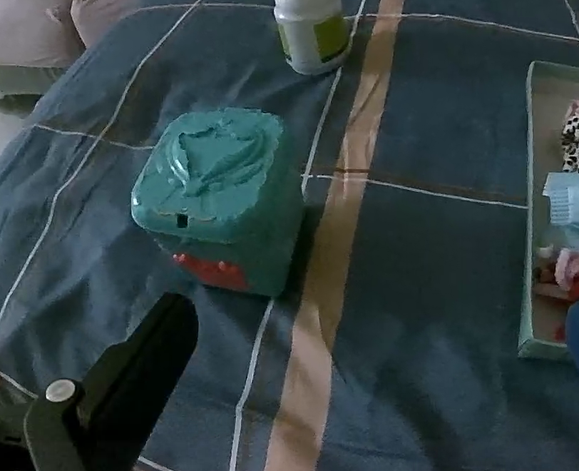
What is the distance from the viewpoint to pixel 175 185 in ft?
0.72

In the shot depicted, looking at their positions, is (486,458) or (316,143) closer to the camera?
(486,458)

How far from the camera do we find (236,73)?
0.39m

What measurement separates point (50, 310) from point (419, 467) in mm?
257

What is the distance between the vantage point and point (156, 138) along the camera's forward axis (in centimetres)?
36.7

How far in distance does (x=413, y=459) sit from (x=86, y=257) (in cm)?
25.2

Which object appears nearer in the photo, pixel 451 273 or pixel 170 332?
pixel 170 332

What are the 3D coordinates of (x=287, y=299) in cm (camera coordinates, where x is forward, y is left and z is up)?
(26.3, 0.2, -3.8)

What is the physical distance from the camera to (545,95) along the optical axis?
30.3 centimetres

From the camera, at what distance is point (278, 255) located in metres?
0.24

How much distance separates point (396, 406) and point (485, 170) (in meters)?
0.17

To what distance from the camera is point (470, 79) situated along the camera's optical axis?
0.33 meters

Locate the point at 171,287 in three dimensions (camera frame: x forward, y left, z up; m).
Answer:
(0.279, 0.078, -0.035)

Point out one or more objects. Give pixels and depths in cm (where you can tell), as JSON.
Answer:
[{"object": "red-and-pink scrunchie", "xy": [577, 272], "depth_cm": 19.7}, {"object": "white pill bottle", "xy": [308, 12], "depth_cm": 32.7}, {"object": "pale green tray", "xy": [527, 181]}, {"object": "teal tissue box", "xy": [219, 198], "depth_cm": 20.9}]

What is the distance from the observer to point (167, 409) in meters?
0.24

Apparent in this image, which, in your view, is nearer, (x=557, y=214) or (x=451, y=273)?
(x=557, y=214)

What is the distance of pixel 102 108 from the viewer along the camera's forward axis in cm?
38.9

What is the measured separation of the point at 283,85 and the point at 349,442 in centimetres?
29.1
